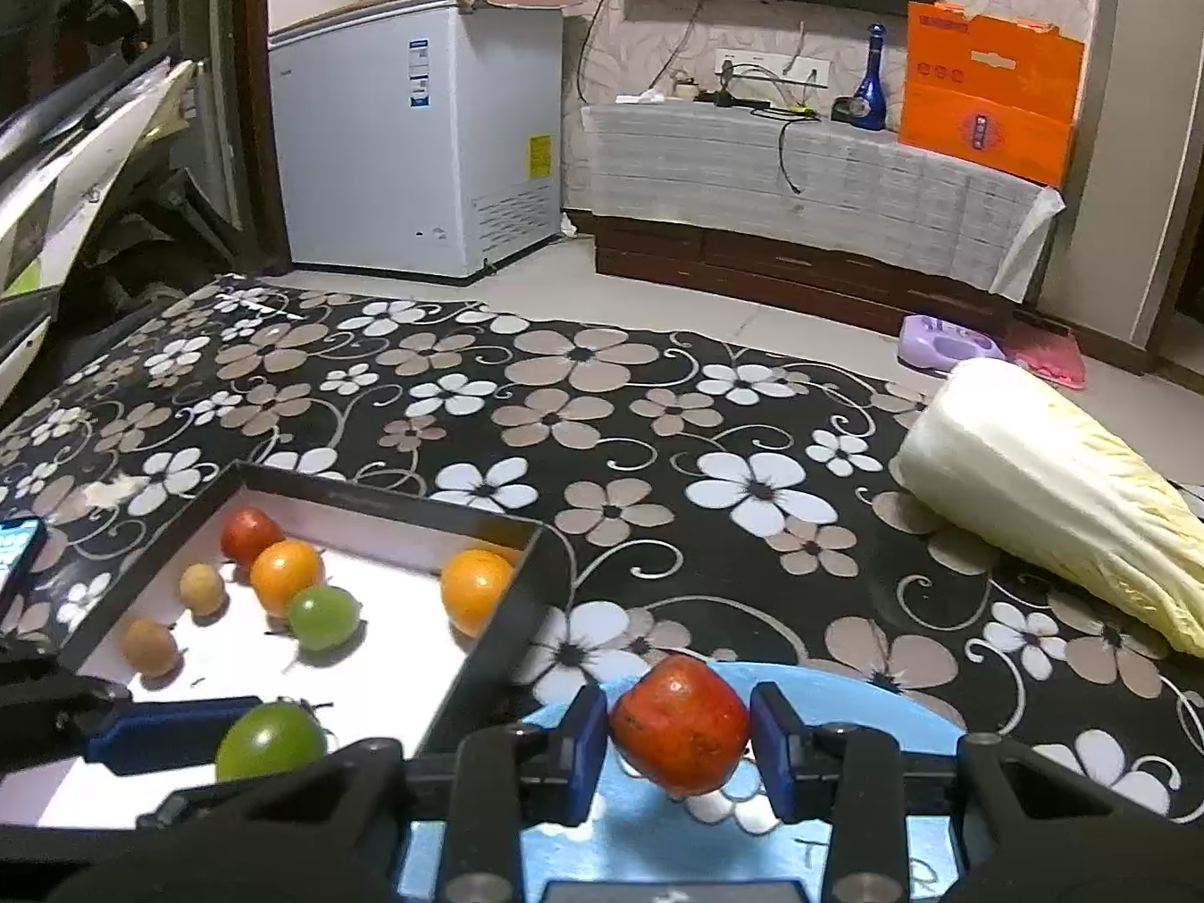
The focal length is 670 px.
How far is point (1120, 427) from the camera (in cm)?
141.2
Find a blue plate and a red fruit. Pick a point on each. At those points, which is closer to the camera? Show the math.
Blue plate: pixel (646, 838), depth ~ 19.6 cm
Red fruit: pixel (681, 724), depth ~ 13.3 cm
Comparison: 13.3 < 19.6
Closer to the camera: red fruit
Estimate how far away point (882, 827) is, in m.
0.069
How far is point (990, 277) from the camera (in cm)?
140.4
